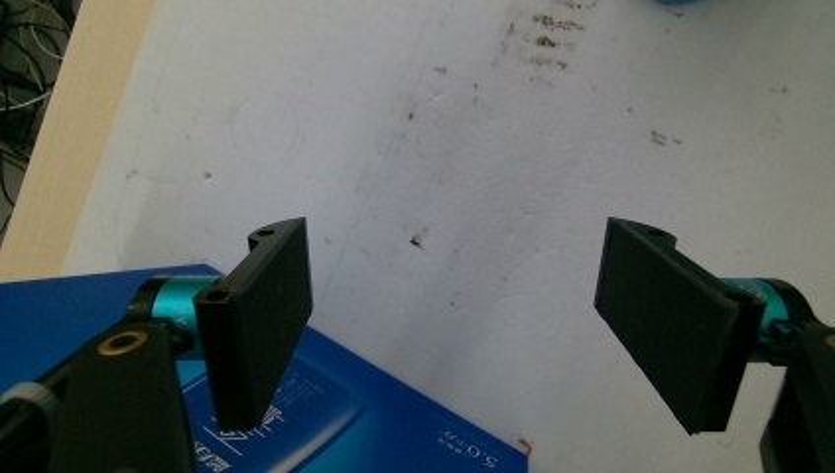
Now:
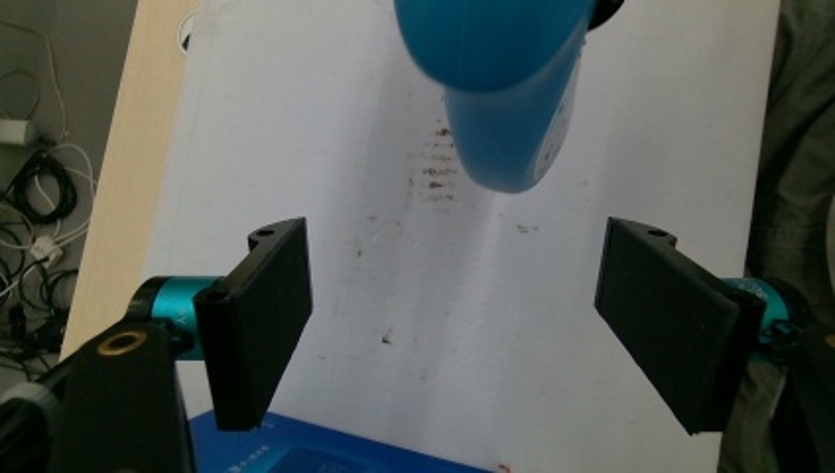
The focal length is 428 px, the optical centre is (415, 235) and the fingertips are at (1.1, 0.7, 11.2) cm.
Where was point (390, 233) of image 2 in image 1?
[461, 98]
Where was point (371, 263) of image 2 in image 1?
[423, 133]
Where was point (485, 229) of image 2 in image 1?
[600, 125]
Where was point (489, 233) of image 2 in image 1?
[604, 132]
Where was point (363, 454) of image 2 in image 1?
[349, 376]
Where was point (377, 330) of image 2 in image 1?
[407, 225]
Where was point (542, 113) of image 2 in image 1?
out of view
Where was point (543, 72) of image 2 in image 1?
out of view
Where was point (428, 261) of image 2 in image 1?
[504, 149]
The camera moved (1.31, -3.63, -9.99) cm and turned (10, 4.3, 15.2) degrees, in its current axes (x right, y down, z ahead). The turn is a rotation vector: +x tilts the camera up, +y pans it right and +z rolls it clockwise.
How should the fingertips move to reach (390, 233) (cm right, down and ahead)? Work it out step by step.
Match in image 1: (461, 98)
Lens distortion: small
Without the rotation = (461, 98) rotated by (-10, -4.3, -15.2) degrees = (402, 173)
Shift in y = 173 - 233 = -60 px
Pixels from centre = 173 - 235 = -62 px
Depth = (focal length * move down - pixels from centre * move ahead) / shift = (428 * (-3.63) - (-62) * (-9.99)) / (-60) = (-1553.64 - 619.38) / (-60) = -2173.02 / (-60) = 36.2 cm
Right of the camera = (x - centre x) * depth / focal length = (390 - 415) * 36.2 / 428 = -2.1 cm
Down from the camera = (y - centre y) * depth / focal length = (233 - 235) * 36.2 / 428 = -0.2 cm
Offset = (right, down, depth) - fingertips = (-2.1, -0.2, 36.2) - (1.1, 0.7, 11.2) = (-3.2, -0.9, 25.0) cm
Between the fingers? no
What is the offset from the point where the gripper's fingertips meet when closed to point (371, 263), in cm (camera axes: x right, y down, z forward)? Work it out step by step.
Match in image 1: (423, 133)
Lens distortion: small
Without the rotation = (423, 133) rotated by (-10, -4.3, -15.2) degrees = (375, 214)
Shift in y = 214 - 263 = -49 px
Pixels from centre = 214 - 235 = -21 px
Depth = (focal length * move down - pixels from centre * move ahead) / shift = (428 * (-3.63) - (-21) * (-9.99)) / (-49) = (-1553.64 - 209.79) / (-49) = -1763.43 / (-49) = 36.0 cm
Right of the camera = (x - centre x) * depth / focal length = (371 - 415) * 36.0 / 428 = -3.7 cm
Down from the camera = (y - centre y) * depth / focal length = (263 - 235) * 36.0 / 428 = 2.4 cm
Offset = (right, down, depth) - fingertips = (-3.7, 2.4, 36.0) - (1.1, 0.7, 11.2) = (-4.8, 1.7, 24.8) cm
Between the fingers? no
